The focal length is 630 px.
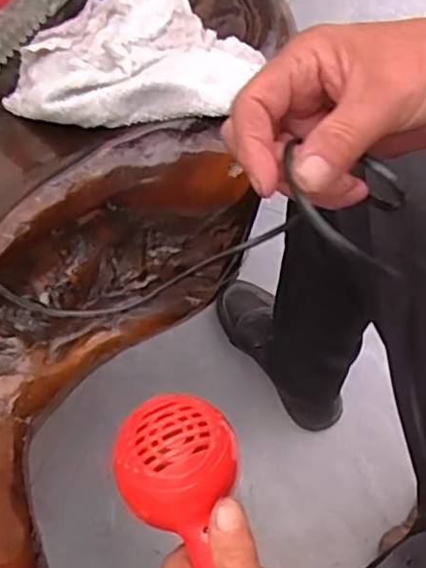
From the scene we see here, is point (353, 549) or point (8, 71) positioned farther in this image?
point (353, 549)

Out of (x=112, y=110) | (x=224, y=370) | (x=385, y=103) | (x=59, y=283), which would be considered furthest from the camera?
(x=224, y=370)

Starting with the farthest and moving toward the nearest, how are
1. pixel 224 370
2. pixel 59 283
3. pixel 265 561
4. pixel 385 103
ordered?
1. pixel 224 370
2. pixel 265 561
3. pixel 59 283
4. pixel 385 103

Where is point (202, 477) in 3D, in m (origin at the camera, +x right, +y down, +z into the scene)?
(-0.006, 0.106, 0.344)

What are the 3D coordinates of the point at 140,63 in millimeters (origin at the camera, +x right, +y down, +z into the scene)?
(-54, -168, 498)

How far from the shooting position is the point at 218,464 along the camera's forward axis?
1.158ft

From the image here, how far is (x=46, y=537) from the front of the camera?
931 mm

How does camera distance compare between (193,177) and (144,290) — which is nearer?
(193,177)

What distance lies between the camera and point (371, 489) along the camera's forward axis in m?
0.93

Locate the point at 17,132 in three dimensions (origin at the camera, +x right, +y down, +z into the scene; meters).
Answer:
(-0.154, -0.120, 0.523)

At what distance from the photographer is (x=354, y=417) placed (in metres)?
0.95

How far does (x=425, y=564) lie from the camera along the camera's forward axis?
40.4cm

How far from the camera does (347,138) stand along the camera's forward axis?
290 millimetres

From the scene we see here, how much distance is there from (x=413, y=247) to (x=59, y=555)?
2.365 ft

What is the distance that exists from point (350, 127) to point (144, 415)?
7.41 inches

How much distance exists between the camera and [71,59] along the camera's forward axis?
519 mm

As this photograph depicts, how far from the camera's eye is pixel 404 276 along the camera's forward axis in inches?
20.00

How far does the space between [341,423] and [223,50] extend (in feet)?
2.06

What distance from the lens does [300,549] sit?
0.89 metres

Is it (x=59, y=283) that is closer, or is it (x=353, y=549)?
(x=59, y=283)

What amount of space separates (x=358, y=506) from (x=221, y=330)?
0.34 meters

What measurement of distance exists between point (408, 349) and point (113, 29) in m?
0.36

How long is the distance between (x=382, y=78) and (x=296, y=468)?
74.6 centimetres
